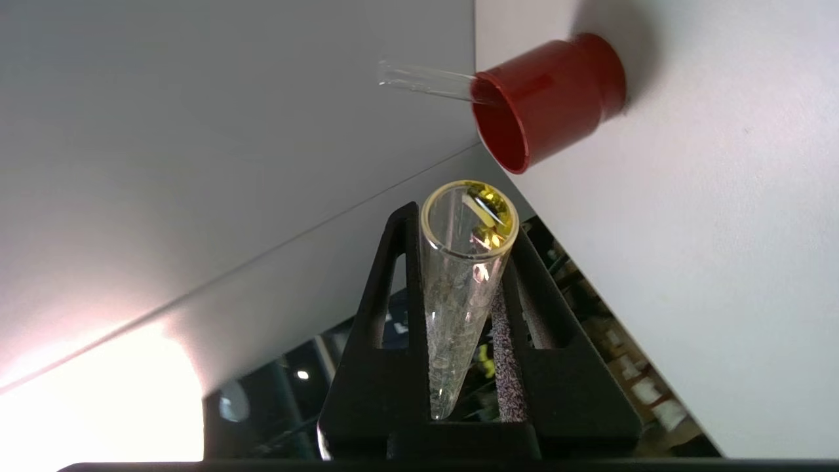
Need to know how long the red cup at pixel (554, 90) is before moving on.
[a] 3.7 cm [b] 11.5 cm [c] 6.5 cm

b

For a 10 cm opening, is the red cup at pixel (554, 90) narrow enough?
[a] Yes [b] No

a

